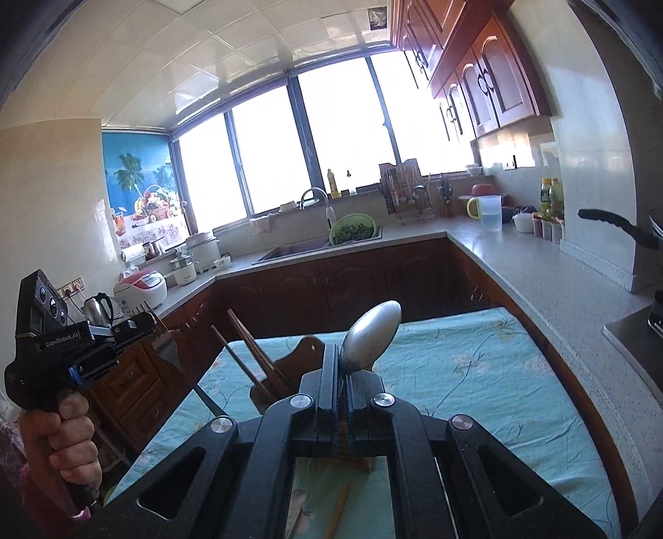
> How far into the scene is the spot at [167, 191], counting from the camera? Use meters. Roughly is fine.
1.76 meters.
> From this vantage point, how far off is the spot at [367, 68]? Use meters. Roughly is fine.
1.39 meters.
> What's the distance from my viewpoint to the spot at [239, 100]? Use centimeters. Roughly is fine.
158 centimeters.
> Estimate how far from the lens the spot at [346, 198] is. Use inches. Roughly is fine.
66 inches.
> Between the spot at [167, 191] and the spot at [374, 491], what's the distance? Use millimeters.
2404 millimeters.
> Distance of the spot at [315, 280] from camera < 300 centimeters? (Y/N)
Y.
